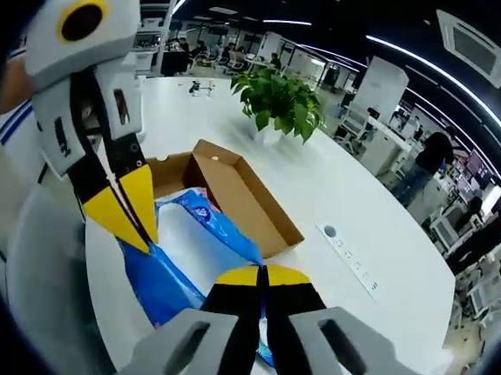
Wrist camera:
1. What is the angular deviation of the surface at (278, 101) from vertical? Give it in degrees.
around 5 degrees
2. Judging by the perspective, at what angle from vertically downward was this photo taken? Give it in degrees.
around 48 degrees
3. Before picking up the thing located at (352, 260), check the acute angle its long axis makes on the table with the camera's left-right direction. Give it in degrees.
around 59 degrees
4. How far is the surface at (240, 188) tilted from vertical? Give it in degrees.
around 61 degrees
